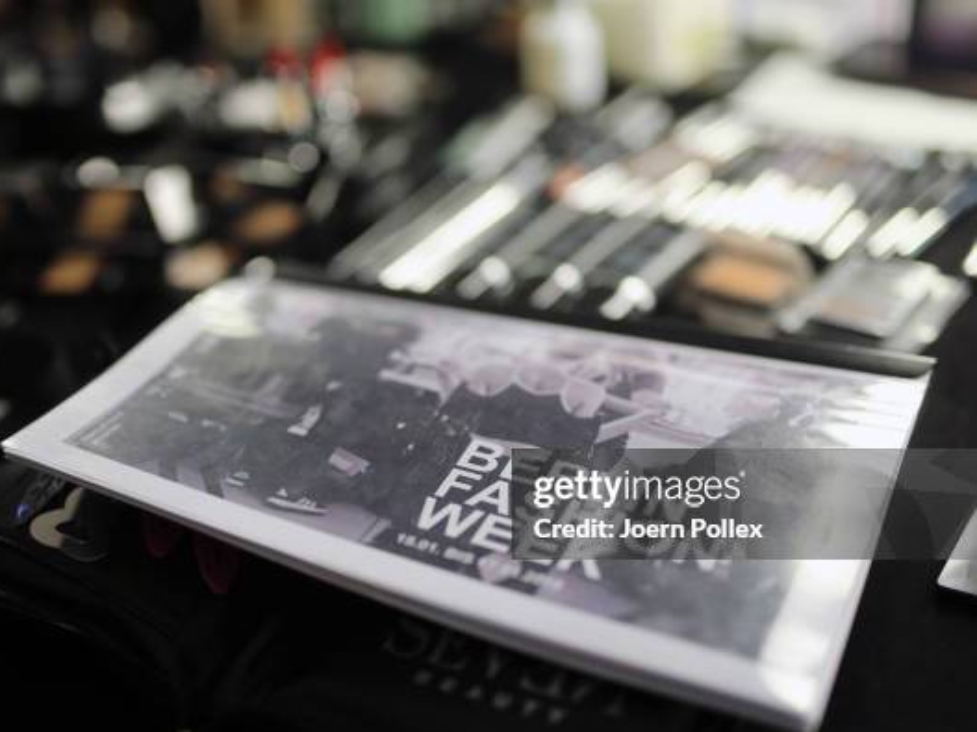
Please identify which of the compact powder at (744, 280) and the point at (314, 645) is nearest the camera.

the point at (314, 645)

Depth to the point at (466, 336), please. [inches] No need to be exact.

32 inches

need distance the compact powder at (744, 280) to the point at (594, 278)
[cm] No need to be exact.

8 centimeters

